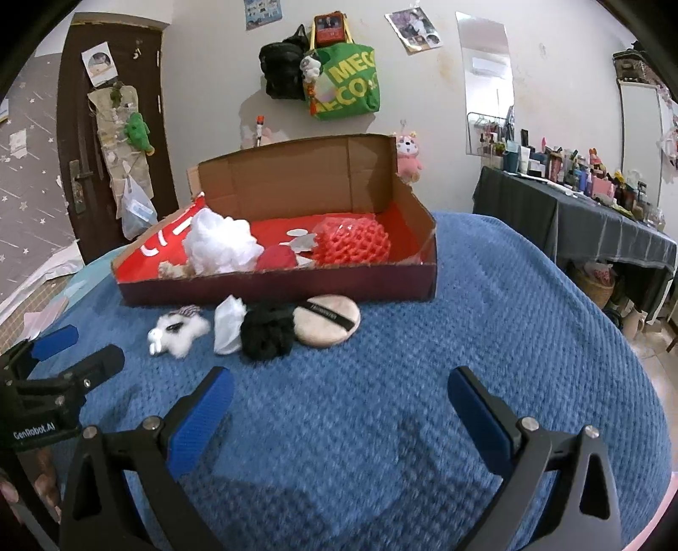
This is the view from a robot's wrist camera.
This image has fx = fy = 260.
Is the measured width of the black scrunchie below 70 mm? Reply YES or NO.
YES
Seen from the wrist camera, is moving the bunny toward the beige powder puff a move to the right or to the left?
Right
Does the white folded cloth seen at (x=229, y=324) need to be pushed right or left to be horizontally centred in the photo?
Right
